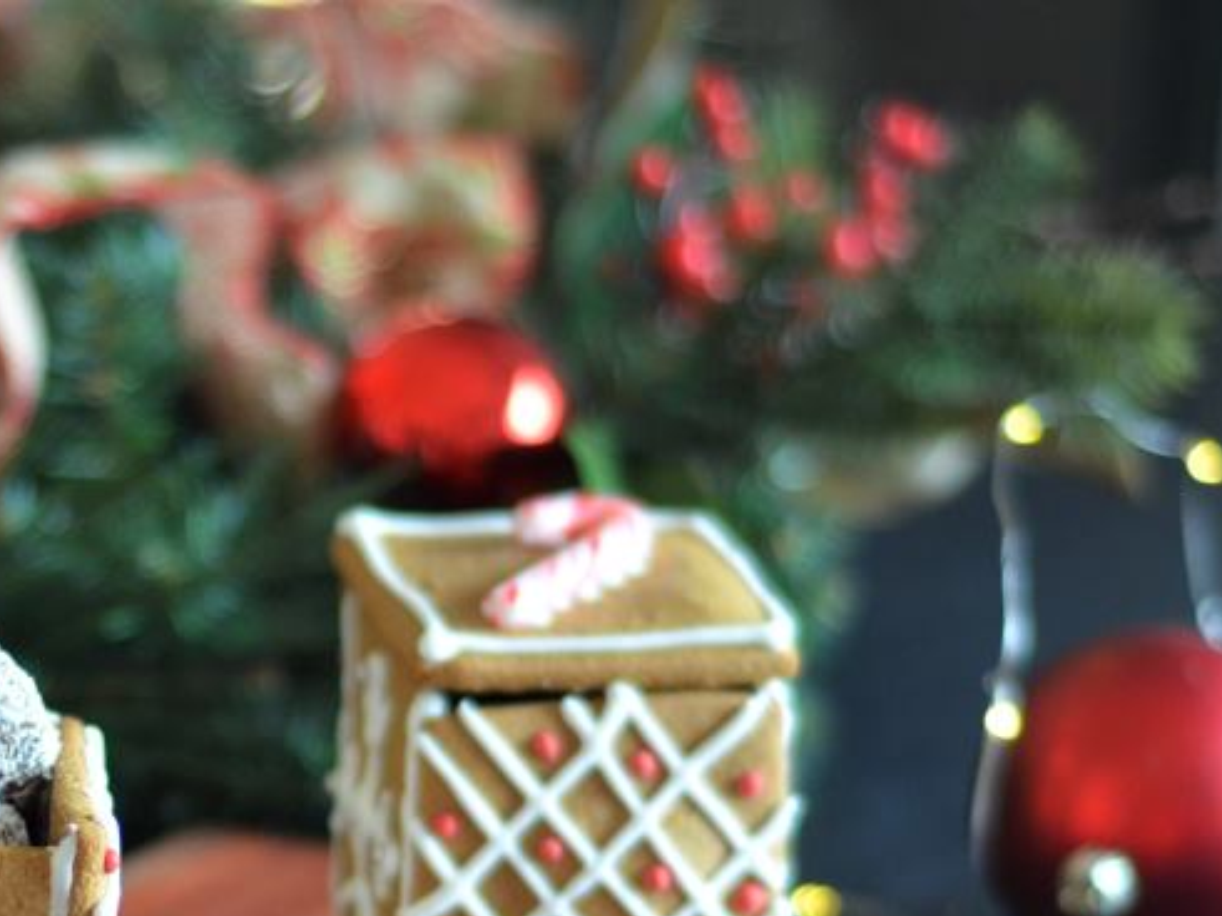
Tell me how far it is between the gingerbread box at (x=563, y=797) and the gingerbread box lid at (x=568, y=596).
32 millimeters

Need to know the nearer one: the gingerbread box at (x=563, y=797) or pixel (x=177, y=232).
the gingerbread box at (x=563, y=797)

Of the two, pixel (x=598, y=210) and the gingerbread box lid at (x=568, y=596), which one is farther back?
pixel (x=598, y=210)

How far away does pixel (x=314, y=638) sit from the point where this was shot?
890 millimeters

